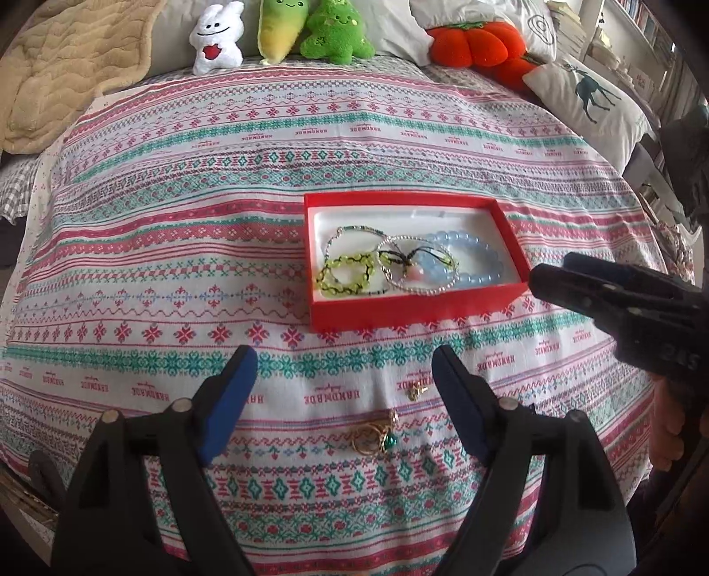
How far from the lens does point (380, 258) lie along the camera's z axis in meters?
0.19

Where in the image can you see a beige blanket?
(58, 70)

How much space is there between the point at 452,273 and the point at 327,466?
16.3 centimetres

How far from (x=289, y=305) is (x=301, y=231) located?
7.5 centimetres

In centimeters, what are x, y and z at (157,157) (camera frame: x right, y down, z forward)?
(-24.0, -15.8, 26.8)

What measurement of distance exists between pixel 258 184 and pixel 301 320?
0.456 ft

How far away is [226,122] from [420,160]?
0.859 ft

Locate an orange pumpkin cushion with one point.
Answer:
[473,42]

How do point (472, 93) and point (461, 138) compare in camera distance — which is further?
point (472, 93)

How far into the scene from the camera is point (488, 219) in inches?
8.77

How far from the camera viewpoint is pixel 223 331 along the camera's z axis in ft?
0.59

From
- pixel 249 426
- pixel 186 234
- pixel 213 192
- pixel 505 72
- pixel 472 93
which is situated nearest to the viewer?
pixel 249 426

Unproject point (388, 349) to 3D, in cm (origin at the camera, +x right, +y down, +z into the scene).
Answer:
(3.5, 5.2, 19.8)

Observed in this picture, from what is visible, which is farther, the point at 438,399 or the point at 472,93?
the point at 472,93

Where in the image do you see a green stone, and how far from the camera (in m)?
(391,441), 0.158 m

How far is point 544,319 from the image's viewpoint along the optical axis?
220 millimetres

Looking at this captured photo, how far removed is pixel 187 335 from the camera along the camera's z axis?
173mm

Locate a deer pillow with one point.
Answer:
[590,101]

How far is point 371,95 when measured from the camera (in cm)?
33.3

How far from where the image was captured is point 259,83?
318mm

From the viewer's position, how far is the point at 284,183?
25.8cm

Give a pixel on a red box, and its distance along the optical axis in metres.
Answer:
[411,314], 0.191 metres
